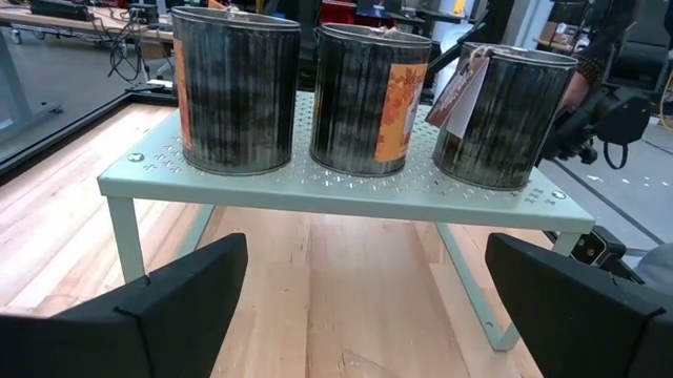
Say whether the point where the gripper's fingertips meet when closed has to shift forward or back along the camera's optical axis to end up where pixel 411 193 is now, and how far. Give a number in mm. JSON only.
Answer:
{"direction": "forward", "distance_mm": 122}

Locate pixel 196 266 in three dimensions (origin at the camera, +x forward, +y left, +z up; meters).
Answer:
(0.080, 0.034, -0.017)

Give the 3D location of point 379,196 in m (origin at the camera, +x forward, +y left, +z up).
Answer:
(0.223, -0.026, -0.003)

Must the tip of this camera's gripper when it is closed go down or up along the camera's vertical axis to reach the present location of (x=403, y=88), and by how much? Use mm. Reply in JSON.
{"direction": "up", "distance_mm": 85}

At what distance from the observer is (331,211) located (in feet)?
0.716

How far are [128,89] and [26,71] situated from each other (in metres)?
3.728

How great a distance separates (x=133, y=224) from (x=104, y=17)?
298.2cm

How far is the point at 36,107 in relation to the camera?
9.027 ft

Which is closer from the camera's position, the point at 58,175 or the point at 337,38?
the point at 337,38

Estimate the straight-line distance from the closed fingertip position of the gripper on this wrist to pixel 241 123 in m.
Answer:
0.131

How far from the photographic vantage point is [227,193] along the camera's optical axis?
20.9cm

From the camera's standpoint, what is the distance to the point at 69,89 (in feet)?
10.014

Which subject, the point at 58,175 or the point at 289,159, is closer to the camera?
the point at 289,159

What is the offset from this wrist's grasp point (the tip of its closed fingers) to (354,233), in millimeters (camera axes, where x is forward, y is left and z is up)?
(347, -11, -36)

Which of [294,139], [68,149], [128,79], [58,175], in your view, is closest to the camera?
[294,139]

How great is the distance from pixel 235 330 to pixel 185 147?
0.174 m

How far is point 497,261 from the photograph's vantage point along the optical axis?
101 millimetres

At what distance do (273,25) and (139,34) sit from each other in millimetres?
2703

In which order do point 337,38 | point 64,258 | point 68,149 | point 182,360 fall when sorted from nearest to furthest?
point 182,360
point 337,38
point 64,258
point 68,149

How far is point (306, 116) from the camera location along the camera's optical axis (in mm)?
354

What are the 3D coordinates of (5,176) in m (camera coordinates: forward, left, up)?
(0.447, 0.442, 0.021)

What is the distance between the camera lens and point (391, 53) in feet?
0.664

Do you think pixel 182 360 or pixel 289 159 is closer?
pixel 182 360

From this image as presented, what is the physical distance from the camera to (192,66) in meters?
0.188

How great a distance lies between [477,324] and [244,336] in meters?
0.232

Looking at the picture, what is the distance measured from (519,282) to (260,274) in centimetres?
31.4

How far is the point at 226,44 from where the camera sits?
17.9 centimetres
